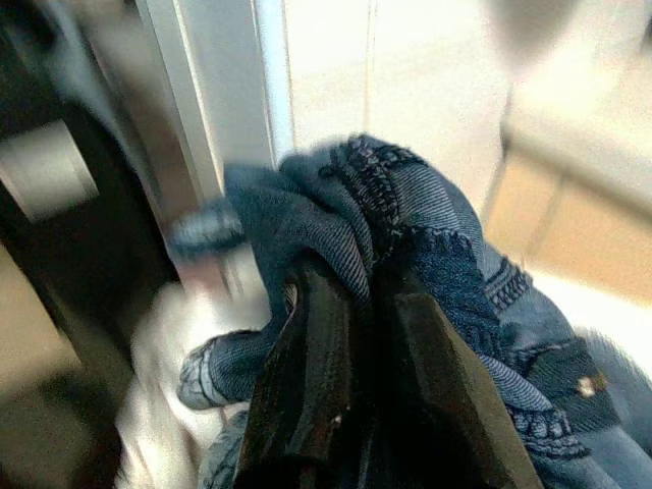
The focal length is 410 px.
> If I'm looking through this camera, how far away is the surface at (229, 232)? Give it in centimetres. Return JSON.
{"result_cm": 13.6}
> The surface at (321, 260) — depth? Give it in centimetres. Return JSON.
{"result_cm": 8.6}
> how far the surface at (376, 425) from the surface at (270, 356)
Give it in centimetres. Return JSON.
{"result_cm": 2.1}
